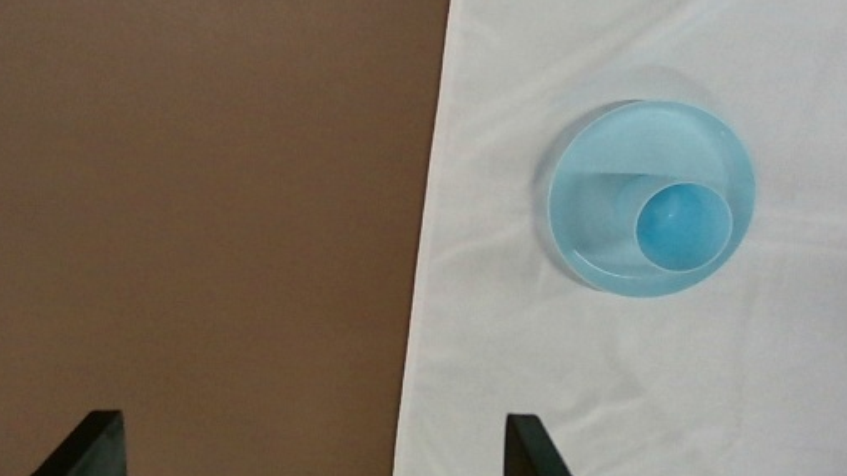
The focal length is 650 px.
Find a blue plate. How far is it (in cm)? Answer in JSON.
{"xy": [639, 137], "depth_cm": 58.5}
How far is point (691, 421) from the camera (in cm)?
64.7
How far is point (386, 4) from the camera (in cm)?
57.8
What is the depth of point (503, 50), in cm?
58.0
